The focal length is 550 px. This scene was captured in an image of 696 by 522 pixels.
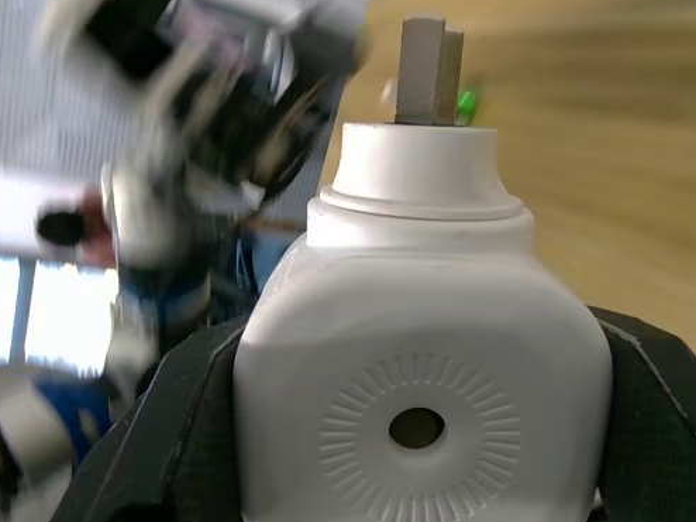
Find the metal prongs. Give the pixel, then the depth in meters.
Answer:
[424,67], 0.082 meters

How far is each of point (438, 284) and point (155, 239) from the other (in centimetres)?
28.6

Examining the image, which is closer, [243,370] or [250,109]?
[243,370]

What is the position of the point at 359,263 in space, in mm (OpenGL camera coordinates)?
(2, 0, -77)

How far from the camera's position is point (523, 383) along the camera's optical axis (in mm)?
76

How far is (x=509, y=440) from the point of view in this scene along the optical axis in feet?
0.261

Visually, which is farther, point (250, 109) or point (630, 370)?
point (250, 109)

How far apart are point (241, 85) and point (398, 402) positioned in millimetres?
190

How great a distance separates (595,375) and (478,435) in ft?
0.061

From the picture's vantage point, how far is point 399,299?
74 millimetres

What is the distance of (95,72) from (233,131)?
5.8cm

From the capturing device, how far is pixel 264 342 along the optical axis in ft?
0.249

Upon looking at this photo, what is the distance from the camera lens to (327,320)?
0.074m

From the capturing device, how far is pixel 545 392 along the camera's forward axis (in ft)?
0.250

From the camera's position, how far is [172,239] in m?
0.334

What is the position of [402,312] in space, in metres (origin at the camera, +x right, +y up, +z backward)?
(0.007, -0.007, -0.074)

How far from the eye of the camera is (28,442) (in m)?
0.327
